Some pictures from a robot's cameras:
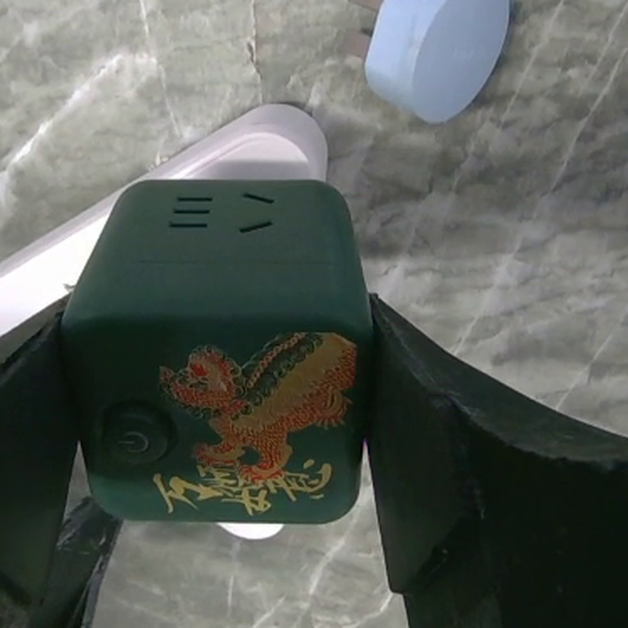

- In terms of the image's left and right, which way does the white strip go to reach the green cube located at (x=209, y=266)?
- Right.
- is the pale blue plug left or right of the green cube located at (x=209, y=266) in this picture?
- Right.
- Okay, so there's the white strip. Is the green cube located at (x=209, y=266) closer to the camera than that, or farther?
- Closer.
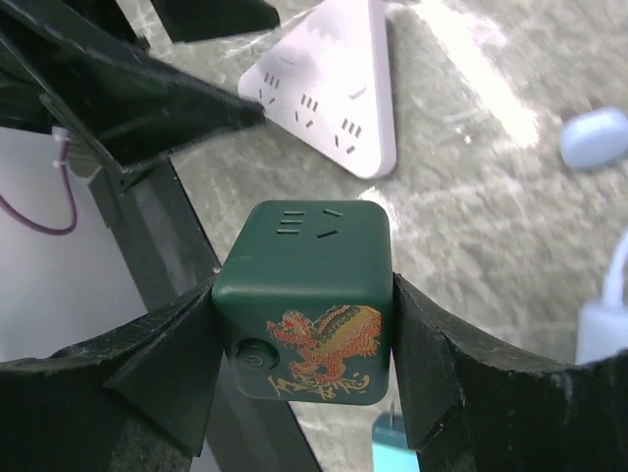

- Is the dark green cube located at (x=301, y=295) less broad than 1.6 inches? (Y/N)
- N.
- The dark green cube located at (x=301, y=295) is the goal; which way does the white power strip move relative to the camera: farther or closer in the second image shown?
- Closer.
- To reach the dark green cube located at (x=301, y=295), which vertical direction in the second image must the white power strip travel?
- Down.
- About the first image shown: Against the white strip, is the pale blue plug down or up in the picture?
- Up.
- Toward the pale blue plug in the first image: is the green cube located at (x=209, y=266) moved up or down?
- Up.
